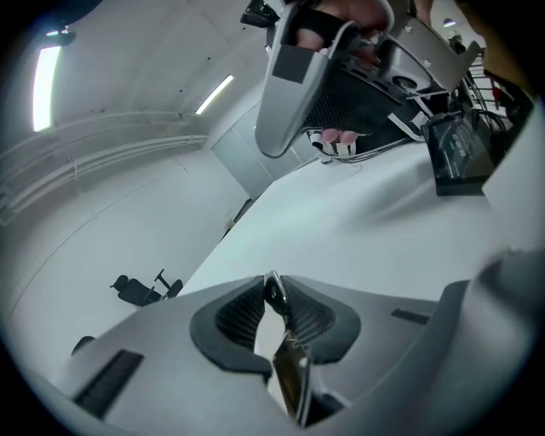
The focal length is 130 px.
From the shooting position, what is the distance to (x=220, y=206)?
11.519 ft

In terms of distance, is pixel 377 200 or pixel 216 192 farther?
pixel 216 192

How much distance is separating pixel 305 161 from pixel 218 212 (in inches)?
118.11

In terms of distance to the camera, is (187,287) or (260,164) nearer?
(187,287)

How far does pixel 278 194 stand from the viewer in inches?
17.21

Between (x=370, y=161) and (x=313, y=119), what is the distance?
0.680 feet

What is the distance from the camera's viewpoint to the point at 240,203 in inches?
171.67

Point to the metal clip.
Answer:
[273, 291]

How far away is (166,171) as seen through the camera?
243.4 centimetres

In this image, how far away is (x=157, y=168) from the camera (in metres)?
2.241

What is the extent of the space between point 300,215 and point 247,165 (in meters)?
4.342

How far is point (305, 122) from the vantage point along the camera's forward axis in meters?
0.086

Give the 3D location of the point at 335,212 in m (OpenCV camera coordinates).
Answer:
(0.094, -0.006, 0.178)

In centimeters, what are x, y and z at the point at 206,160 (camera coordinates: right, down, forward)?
(-215.6, -185.0, 377.9)

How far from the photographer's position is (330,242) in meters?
0.146

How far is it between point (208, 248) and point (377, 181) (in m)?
3.004

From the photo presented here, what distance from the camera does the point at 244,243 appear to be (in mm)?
311

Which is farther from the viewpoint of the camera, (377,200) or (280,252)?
(280,252)
